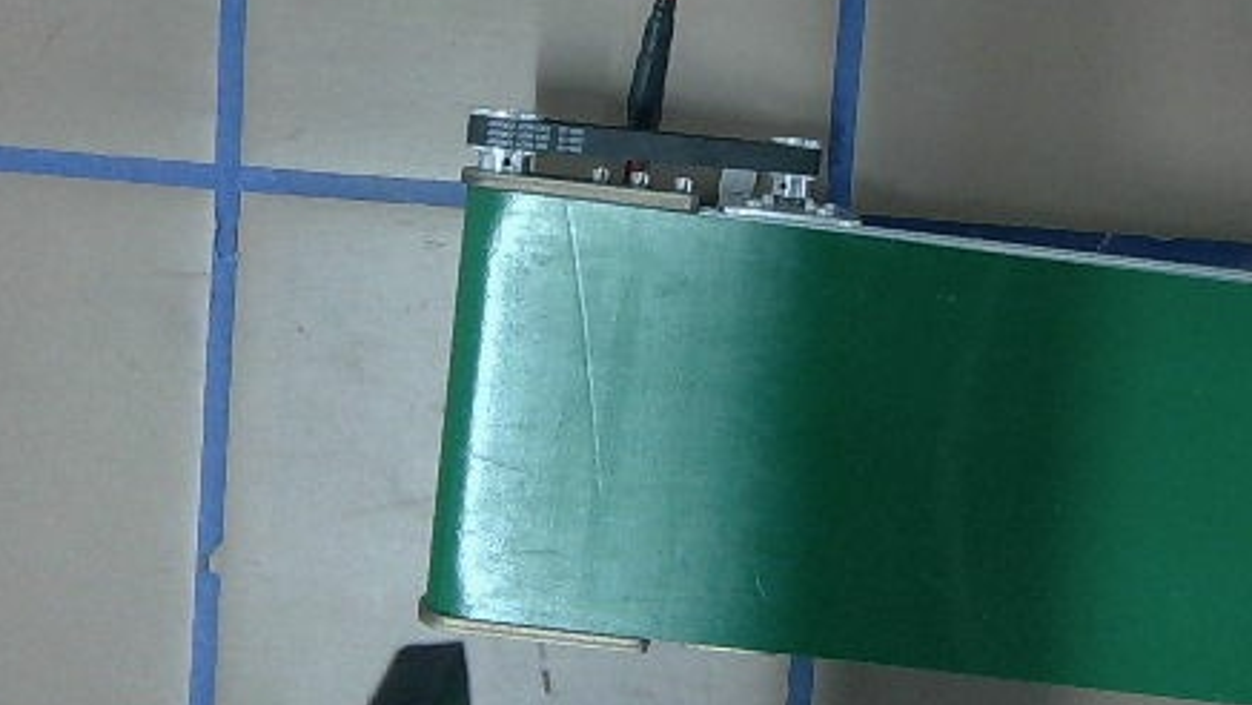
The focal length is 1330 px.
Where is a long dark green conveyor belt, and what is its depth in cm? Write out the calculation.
Pixel: (732, 434)
Opposite edges: (1045, 679), (1090, 260)
Size in pixels = sqrt((1090 - 1045)**2 + (679 - 260)**2) = 421 px
Actual size ~ 14.6 cm
Depth = focal length * actual size / size in pixels = 1330 * 14.6 / 421 = 46.1 cm
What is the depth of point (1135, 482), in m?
0.455
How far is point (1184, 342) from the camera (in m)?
0.452
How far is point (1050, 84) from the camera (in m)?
0.518
